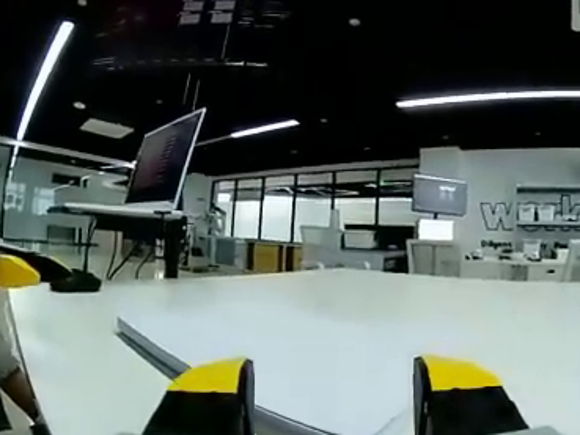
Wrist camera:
The estimated depth of the stand located at (126, 211) from the camera is 0.6 m.
Of pixel (261, 409) and pixel (576, 7), the more distant from the viewpoint is pixel (576, 7).
The camera is separated from pixel (349, 189) by 5.5 m.
Pixel (85, 24) sits 2.4 m from the camera.
Looking through the camera, pixel (461, 214) is about 3.0 m away.
From where the picture was taken, pixel (368, 214) is about 5.4 m away.
Measured in 3D, the distance from pixel (461, 385) to the stand located at (126, 211) is 0.6 m.
